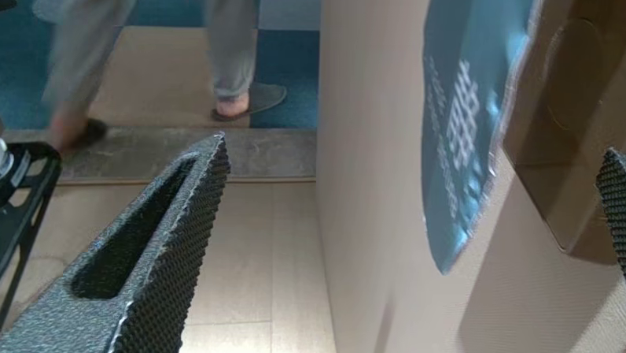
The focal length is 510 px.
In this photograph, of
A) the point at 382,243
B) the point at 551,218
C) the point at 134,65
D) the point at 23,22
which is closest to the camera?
the point at 551,218

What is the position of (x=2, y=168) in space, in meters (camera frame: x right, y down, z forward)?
(-0.337, -0.009, 0.594)

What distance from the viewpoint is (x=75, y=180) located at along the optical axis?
1.438 meters

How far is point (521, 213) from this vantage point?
0.753 feet

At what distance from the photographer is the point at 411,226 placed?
0.426 metres

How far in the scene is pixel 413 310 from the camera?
435mm

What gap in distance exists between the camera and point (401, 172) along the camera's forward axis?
1.465 feet

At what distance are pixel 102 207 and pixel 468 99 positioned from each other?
1.370 meters

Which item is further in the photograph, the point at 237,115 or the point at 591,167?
the point at 237,115

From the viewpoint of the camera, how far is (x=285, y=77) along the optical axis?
184.1cm

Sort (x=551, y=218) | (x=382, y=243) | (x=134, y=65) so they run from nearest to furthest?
(x=551, y=218) → (x=382, y=243) → (x=134, y=65)

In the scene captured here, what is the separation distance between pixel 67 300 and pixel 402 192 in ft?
1.279

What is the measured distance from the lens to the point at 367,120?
1.968 ft

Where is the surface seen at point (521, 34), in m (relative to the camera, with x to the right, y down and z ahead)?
(0.041, -0.028, 0.095)

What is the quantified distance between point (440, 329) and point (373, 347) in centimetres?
28.6

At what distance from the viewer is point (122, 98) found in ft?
5.672

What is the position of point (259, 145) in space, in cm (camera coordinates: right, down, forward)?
(-15.4, -9.2, 153.1)

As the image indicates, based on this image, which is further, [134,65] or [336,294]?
[134,65]

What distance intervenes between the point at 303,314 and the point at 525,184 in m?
0.991

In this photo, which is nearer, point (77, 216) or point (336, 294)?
point (336, 294)

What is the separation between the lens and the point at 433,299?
0.375m

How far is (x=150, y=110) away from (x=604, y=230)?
1.654 metres

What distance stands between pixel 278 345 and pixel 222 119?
0.806 metres
